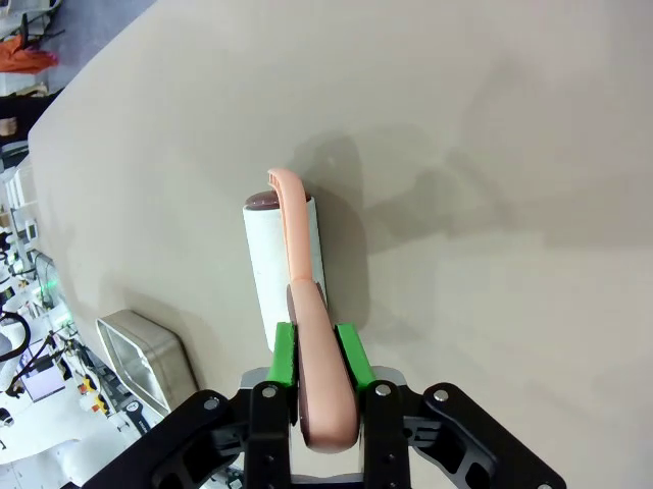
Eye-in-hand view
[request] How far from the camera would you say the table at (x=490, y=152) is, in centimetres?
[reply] Roughly 16.4 centimetres.
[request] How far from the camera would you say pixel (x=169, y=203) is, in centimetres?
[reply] Roughly 33.7 centimetres.
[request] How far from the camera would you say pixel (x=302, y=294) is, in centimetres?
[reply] Roughly 15.9 centimetres.
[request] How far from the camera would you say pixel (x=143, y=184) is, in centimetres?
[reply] Roughly 35.9 centimetres.
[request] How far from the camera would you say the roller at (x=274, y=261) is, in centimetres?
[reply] Roughly 20.9 centimetres.
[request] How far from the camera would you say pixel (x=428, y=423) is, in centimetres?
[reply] Roughly 10.1 centimetres.
